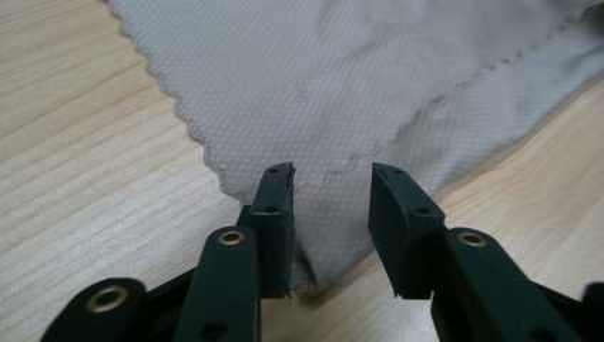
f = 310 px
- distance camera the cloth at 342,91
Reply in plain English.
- The cloth at 342,91 appears at a camera distance of 146mm.
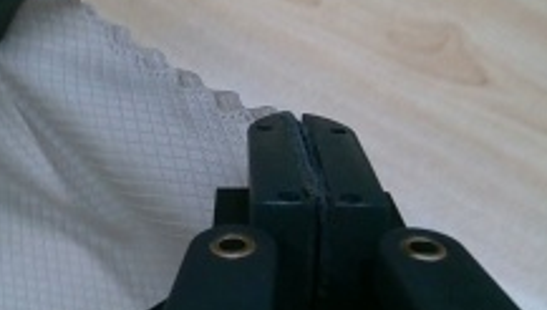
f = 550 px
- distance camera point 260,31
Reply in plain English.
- Point 260,31 appears at a camera distance of 202mm.
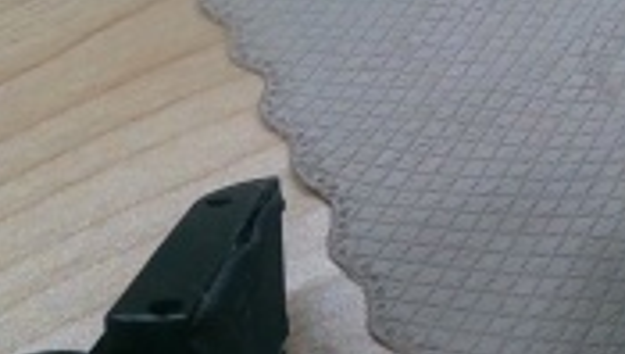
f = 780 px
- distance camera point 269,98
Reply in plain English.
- Point 269,98 appears at a camera distance of 131mm.
